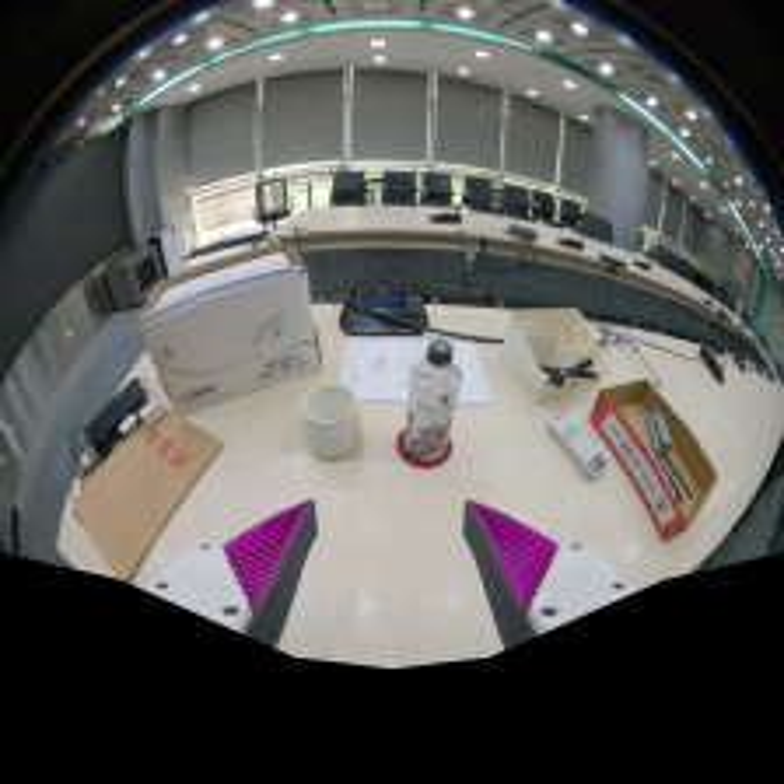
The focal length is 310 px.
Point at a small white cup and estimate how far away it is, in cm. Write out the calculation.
Pixel: (330, 411)
Edge pixels: (330, 386), (330, 456)
Apparent span = 456 - 386 = 70 px
True span: about 10.9 cm
Depth = focal length * true span / apparent span = 310 * 10.9 / 70 = 48.3 cm
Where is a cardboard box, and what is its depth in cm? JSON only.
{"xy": [239, 323], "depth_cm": 45.7}
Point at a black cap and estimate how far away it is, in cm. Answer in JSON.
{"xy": [439, 351], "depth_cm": 35.2}
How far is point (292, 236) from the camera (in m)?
1.568
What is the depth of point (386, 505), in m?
0.410
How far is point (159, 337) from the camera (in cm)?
38.8
